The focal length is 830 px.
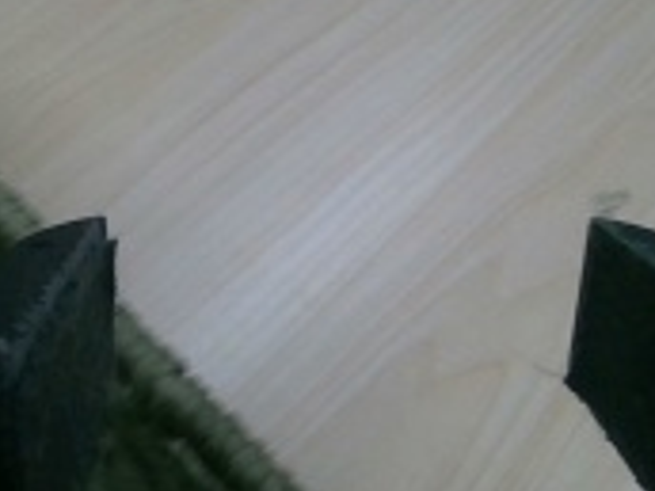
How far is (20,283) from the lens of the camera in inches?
3.25

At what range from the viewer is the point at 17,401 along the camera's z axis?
0.068 metres

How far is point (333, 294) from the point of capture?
0.269 metres

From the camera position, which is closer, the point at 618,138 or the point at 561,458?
the point at 561,458

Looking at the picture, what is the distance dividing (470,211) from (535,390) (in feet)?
0.214

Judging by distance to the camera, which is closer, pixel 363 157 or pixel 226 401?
pixel 226 401

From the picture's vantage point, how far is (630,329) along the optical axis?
0.094 meters

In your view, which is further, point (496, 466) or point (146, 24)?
point (146, 24)

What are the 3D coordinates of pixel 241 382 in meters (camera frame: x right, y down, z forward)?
(-0.026, 0.042, 0.252)

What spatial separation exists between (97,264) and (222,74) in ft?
0.749

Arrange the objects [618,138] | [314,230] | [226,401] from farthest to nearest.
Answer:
1. [618,138]
2. [314,230]
3. [226,401]

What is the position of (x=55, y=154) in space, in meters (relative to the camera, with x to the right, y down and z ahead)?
(-0.097, -0.033, 0.287)

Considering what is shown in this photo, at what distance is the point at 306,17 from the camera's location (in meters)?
0.329

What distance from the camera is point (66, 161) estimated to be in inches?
11.25

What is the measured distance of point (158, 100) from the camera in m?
0.302

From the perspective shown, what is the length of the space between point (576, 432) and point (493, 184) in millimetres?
89

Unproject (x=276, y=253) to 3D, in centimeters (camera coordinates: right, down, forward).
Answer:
(-1.7, 0.2, 27.5)

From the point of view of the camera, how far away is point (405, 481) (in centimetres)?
24.1

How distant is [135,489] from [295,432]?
49mm

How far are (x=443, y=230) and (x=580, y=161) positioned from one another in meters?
0.061

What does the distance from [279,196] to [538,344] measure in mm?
98

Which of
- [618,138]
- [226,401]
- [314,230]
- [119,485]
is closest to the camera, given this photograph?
[119,485]

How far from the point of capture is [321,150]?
0.297 meters
